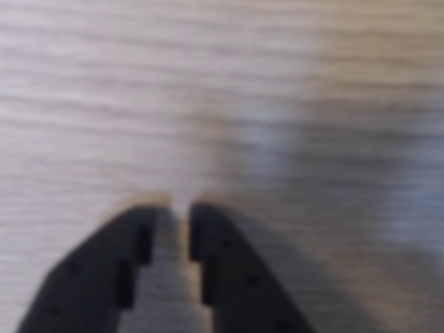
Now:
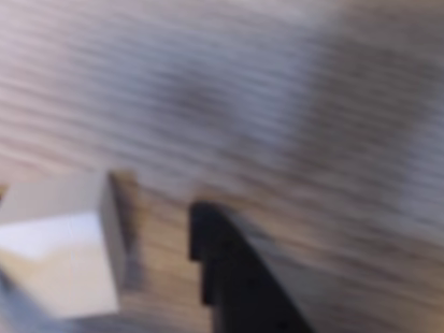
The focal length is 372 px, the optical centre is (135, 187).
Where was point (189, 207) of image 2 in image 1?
moved
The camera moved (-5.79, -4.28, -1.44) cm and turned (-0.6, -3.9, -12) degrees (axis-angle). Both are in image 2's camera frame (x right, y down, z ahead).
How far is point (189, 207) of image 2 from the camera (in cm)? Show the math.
Same point in image 1: it moved, so can't triangulate
Estimated depth ≈ 10.9 cm
